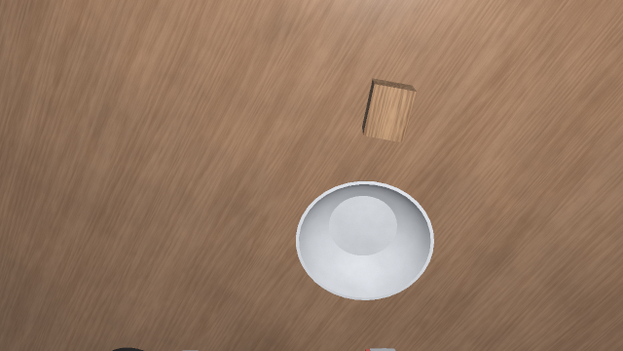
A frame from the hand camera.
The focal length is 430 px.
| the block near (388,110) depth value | 14.2 in |
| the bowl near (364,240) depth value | 17.2 in |
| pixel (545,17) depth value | 13.8 in |
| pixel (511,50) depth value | 14.2 in |
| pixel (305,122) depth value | 15.7 in |
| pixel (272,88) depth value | 15.3 in |
